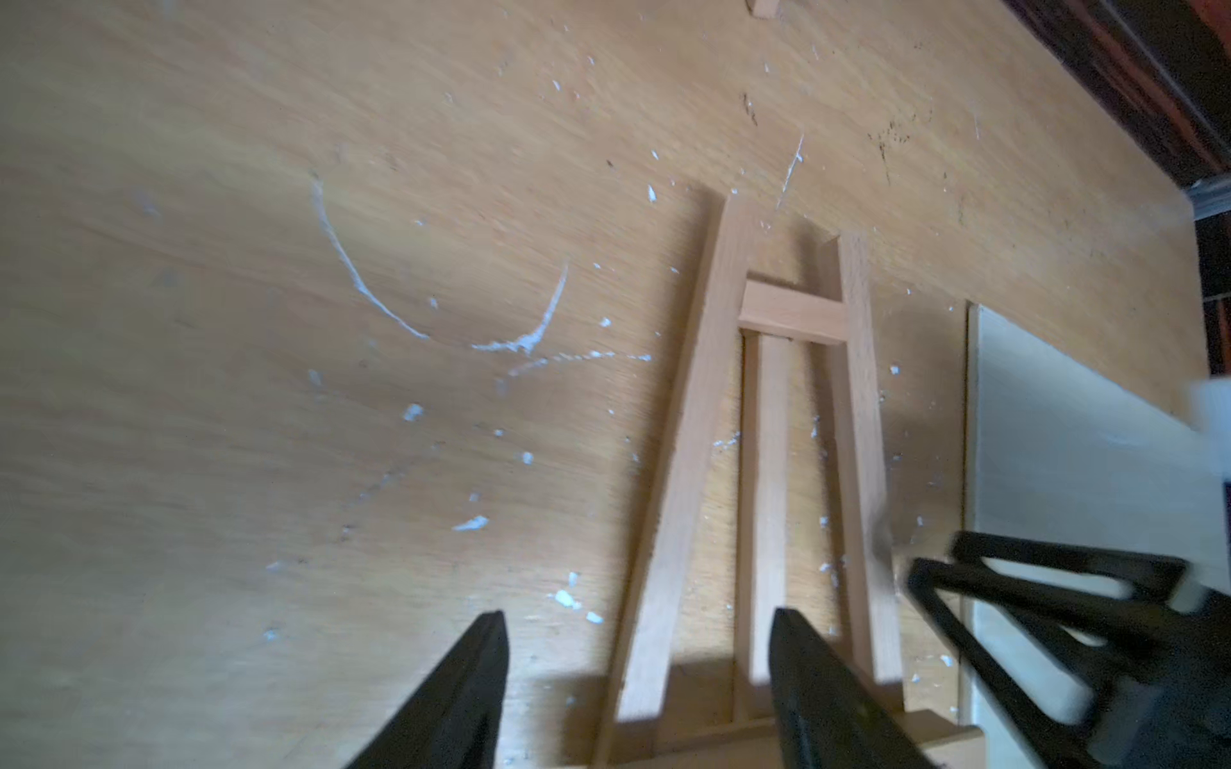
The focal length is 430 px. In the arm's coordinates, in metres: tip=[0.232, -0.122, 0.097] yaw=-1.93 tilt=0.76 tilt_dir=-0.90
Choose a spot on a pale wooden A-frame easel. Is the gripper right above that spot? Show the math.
Pale wooden A-frame easel: pixel (776, 313)
Where the gripper would land: (531, 556)
Gap right in the picture ≈ 0.117 m
Gap up in the picture ≈ 0.106 m
Picture right, in the arm's axes = (cos(yaw), sin(yaw)) = (cos(-1.93), sin(-1.93)) = (-0.352, -0.936)
Picture up, in the arm's axes = (-sin(yaw), cos(yaw)) = (0.936, -0.352)
Move = gap right × picture right + gap up × picture up = 0.117 × (-0.352, -0.936) + 0.106 × (0.936, -0.352) = (0.058, -0.147) m
New position = tip + move = (0.232, -0.122) + (0.058, -0.147) = (0.290, -0.269) m
Length of the move = √(0.058² + (-0.147)²) = 0.158 m
Lined up (within 0.02 m)? 0.158 ≥ 0.02, so no
